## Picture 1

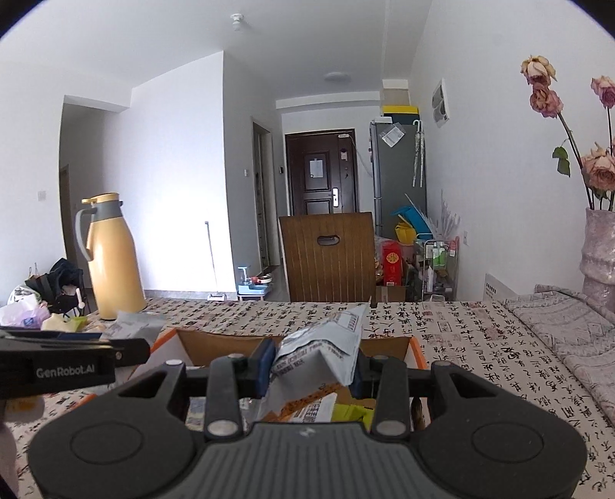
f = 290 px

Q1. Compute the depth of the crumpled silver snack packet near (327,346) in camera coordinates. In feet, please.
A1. 0.4 ft.

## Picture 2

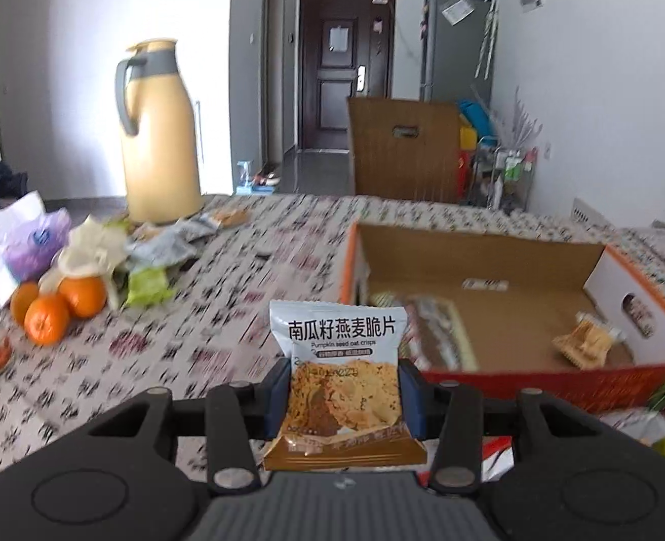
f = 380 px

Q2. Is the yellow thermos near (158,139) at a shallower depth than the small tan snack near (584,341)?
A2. Nope.

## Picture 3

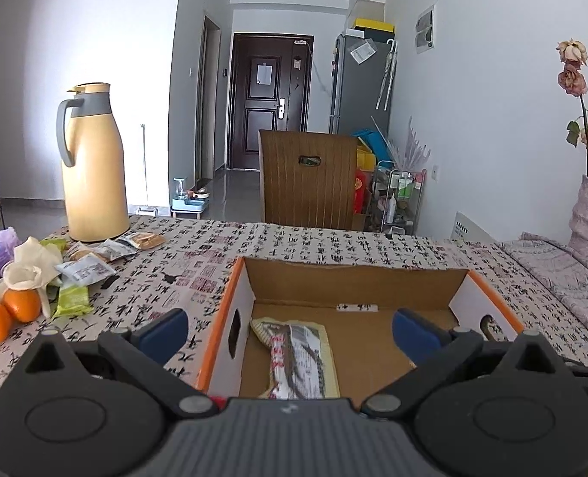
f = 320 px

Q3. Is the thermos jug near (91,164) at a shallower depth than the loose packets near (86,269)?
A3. Nope.

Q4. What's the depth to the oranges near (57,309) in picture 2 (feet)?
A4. 1.0 ft.

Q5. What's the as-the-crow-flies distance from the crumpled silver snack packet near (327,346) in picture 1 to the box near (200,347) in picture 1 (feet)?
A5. 1.0 ft.

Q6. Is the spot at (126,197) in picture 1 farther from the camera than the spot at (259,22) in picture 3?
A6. Nope.

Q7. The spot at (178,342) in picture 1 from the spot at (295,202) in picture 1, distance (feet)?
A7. 14.8 ft.

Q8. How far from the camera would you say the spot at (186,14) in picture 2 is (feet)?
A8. 7.0 ft.

